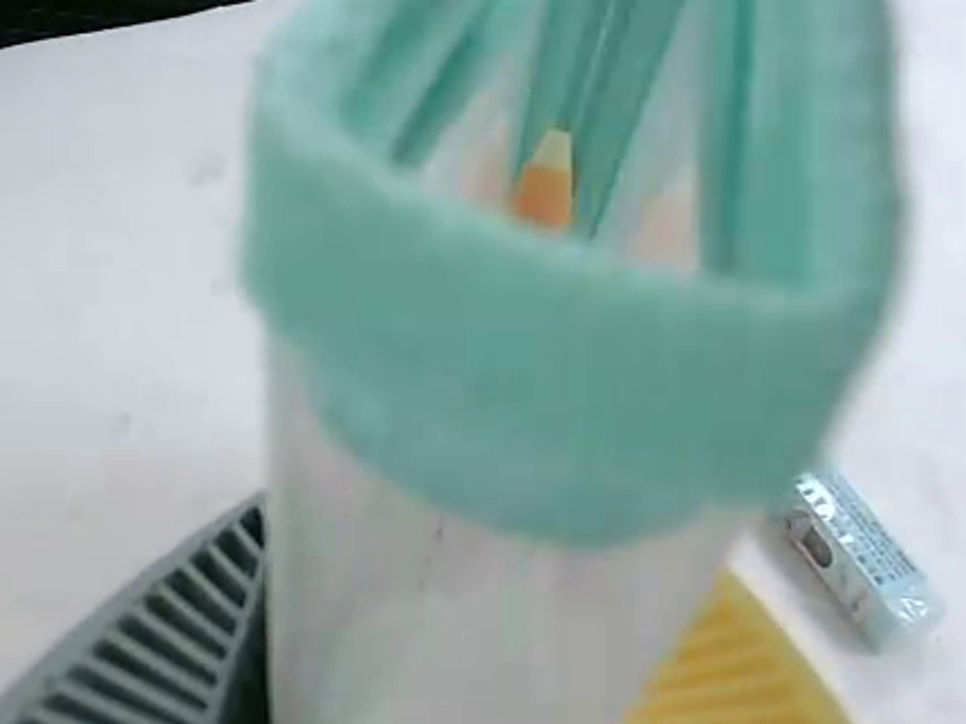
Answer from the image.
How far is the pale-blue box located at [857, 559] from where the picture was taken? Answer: The pale-blue box located at [857, 559] has a depth from the camera of 24.5 centimeters.
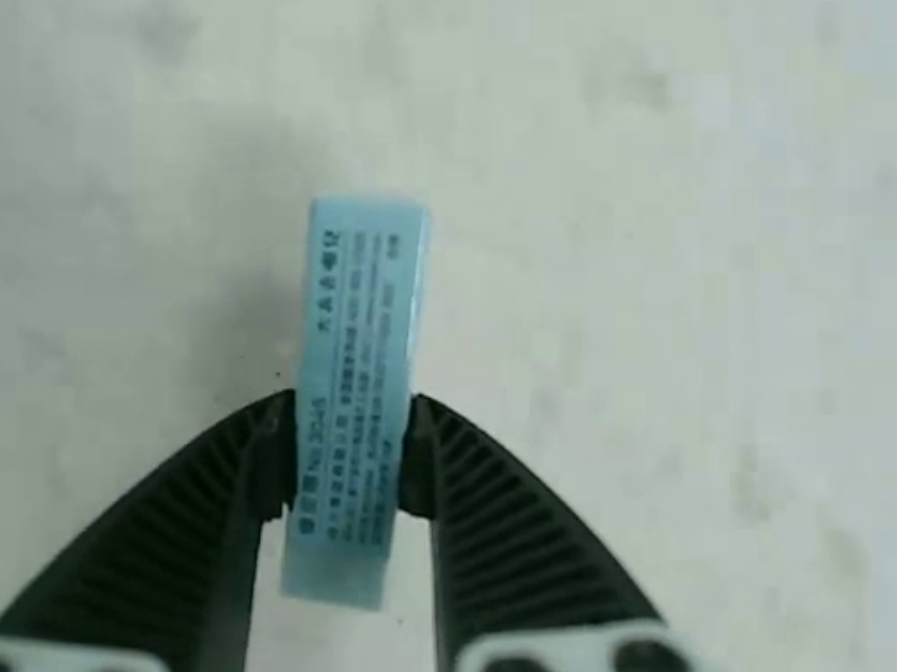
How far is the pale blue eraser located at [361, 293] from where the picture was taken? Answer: The pale blue eraser located at [361, 293] has a depth from the camera of 11.9 centimeters.
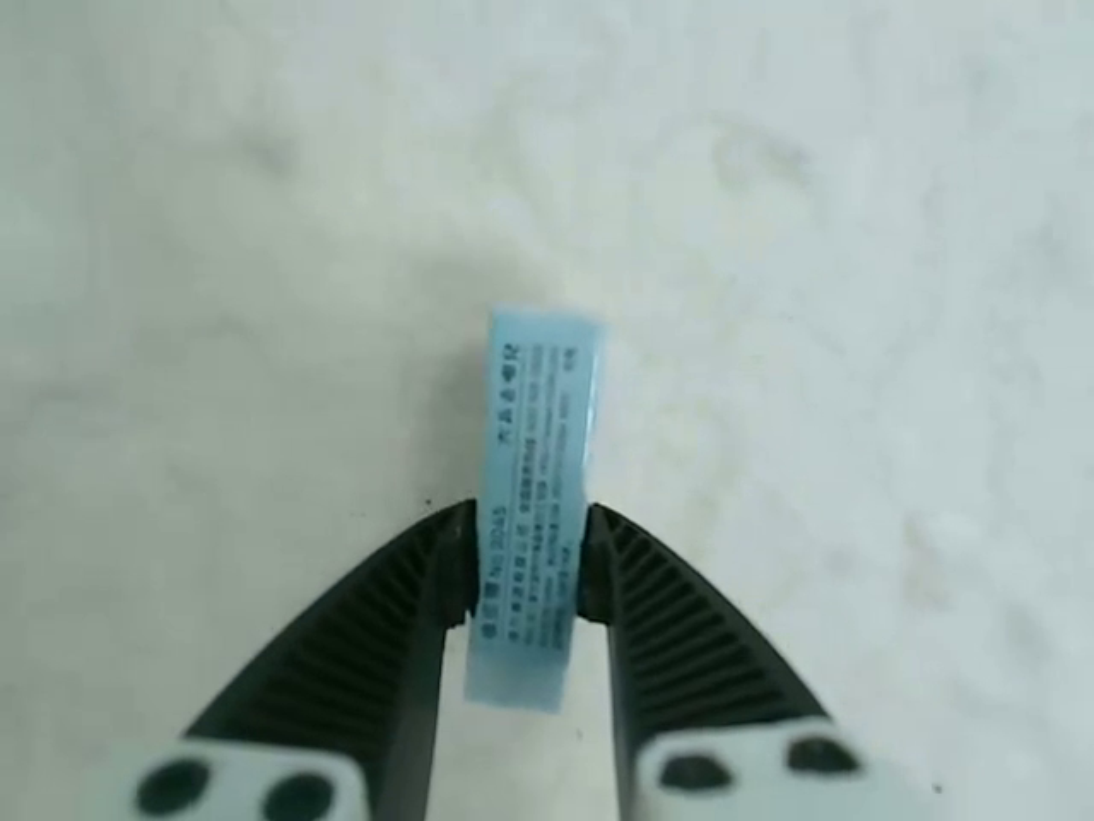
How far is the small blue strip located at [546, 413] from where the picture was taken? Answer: The small blue strip located at [546, 413] has a depth from the camera of 11.9 centimeters.
